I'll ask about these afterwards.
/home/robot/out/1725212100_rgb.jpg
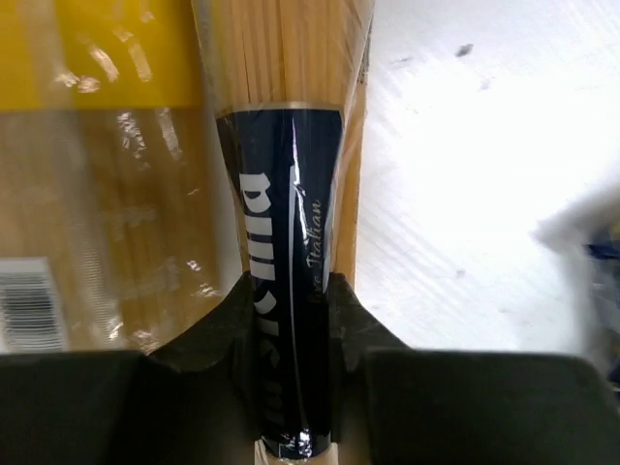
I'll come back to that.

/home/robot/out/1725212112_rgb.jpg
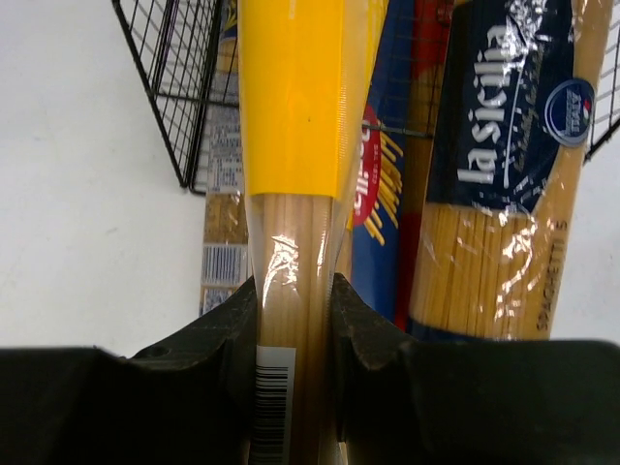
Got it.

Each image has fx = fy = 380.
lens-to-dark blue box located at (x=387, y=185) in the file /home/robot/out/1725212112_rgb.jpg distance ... 24.6 centimetres
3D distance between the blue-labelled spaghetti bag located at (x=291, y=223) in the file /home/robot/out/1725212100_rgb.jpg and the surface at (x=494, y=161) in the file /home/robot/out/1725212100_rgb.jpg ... 10.0 centimetres
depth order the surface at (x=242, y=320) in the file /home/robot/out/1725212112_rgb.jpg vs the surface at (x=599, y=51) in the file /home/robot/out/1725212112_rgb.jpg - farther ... the surface at (x=599, y=51) in the file /home/robot/out/1725212112_rgb.jpg
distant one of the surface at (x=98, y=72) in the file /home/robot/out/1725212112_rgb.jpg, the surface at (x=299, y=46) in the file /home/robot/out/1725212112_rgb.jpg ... the surface at (x=98, y=72) in the file /home/robot/out/1725212112_rgb.jpg
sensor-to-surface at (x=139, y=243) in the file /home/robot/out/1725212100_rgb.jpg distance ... 13.2 centimetres
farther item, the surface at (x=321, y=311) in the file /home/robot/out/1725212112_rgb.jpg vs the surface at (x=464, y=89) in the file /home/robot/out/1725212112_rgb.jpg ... the surface at (x=464, y=89) in the file /home/robot/out/1725212112_rgb.jpg
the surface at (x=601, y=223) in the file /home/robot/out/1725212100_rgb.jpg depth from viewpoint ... 16.4 centimetres
